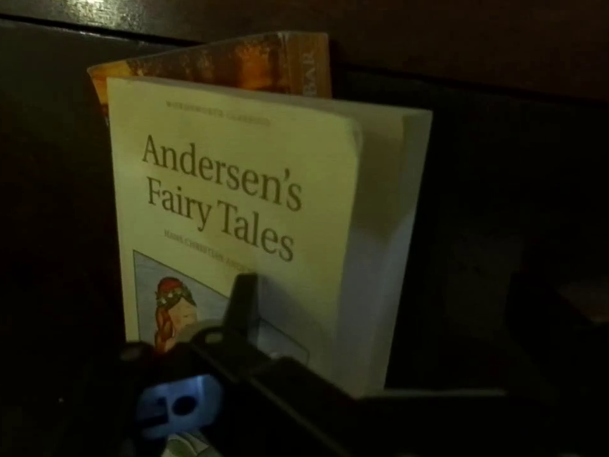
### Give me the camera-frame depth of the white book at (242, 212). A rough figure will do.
17cm

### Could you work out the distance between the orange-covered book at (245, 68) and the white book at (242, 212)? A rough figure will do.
6cm

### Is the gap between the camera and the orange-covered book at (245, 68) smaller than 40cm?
Yes

